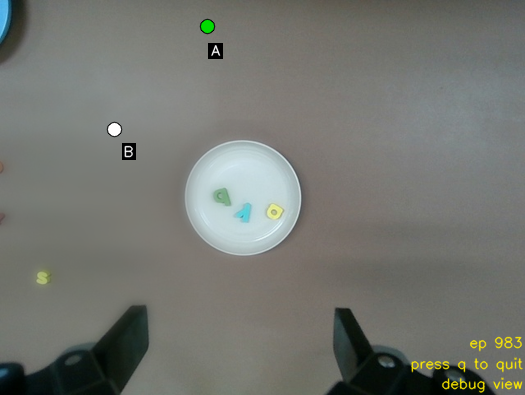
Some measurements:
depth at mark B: 21.9 in
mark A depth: 20.7 in
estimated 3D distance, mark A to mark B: 9.4 in
